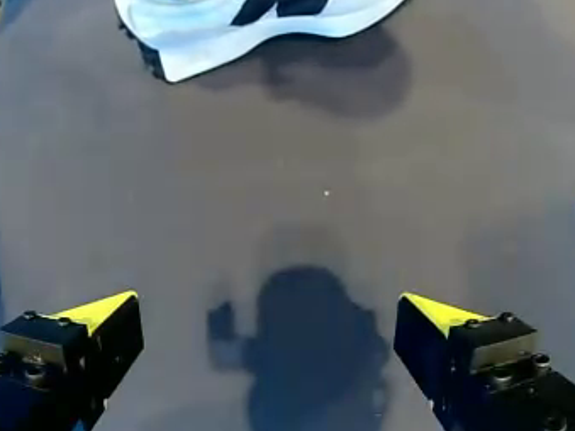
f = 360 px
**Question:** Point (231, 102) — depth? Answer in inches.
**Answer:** 11.3

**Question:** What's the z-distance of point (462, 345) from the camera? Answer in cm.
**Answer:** 7.6

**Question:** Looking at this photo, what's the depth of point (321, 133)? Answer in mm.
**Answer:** 281

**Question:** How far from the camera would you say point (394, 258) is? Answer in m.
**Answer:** 0.268

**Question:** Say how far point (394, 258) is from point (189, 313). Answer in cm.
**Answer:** 16.5

